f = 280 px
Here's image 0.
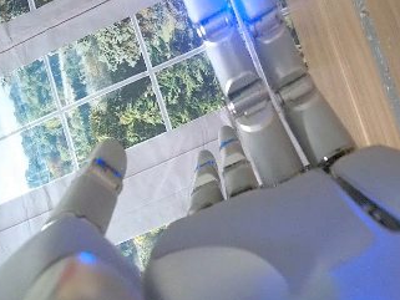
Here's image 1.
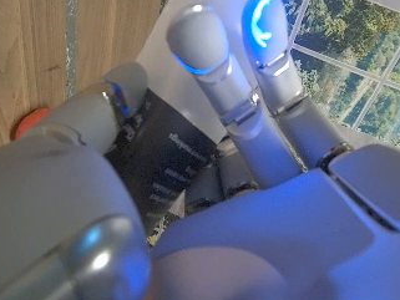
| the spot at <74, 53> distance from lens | 407 mm. |
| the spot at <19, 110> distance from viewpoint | 370 mm. |
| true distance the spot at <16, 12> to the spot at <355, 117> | 558 mm. |
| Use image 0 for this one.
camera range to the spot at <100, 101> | 547 mm. |
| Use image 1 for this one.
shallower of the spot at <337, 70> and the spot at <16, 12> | The spot at <16, 12>. |
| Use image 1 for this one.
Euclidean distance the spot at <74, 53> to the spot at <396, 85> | 544 mm. |
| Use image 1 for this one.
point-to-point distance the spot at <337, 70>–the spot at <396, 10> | 128 mm. |
